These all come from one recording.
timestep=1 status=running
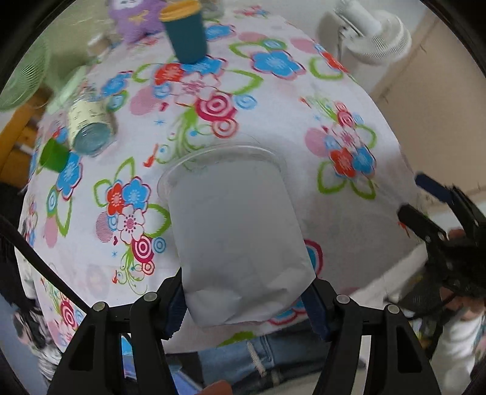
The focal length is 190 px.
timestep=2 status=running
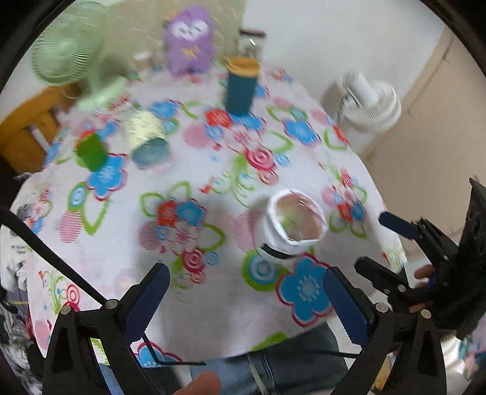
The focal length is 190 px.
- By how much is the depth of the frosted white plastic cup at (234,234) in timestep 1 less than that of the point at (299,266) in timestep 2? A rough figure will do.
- 5 inches
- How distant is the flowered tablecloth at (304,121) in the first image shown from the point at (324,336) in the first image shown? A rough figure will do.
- 8 inches
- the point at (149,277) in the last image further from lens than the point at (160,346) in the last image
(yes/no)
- No
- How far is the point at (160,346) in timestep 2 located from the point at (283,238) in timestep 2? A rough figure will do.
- 7 inches
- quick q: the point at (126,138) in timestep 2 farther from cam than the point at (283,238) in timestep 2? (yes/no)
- Yes
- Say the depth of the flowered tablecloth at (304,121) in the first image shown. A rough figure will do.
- 8 inches
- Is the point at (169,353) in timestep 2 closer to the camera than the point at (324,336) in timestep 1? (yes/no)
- No
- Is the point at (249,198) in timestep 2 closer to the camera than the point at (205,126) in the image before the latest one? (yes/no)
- No
